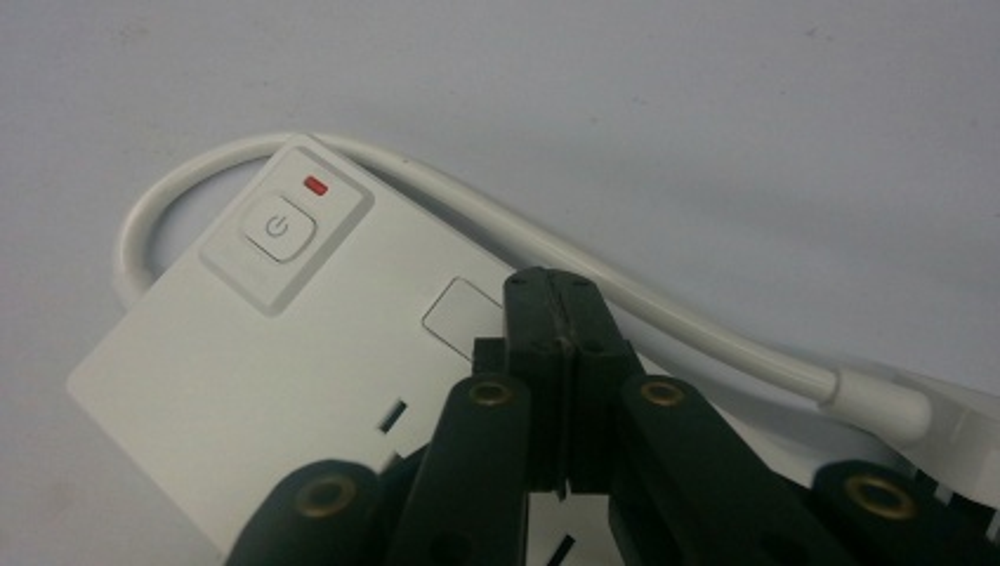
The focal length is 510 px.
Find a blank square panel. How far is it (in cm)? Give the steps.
Position in the image: (463, 312)
Endpoints: (448, 343), (486, 295)
Size in pixels = sqrt((486 - 448)^2 + (343 - 295)^2) = 61 px
True size: about 1.4 cm
Depth = focal length * true size / size in pixels = 510 * 1.4 / 61 = 11.7 cm
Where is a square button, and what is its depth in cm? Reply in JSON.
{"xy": [279, 225], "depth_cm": 12.6}
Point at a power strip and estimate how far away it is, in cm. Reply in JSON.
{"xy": [293, 390], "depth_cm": 11.4}
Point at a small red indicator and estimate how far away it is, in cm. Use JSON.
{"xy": [314, 185], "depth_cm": 12.9}
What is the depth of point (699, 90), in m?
0.157
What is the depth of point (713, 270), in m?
0.140
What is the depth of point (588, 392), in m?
0.075
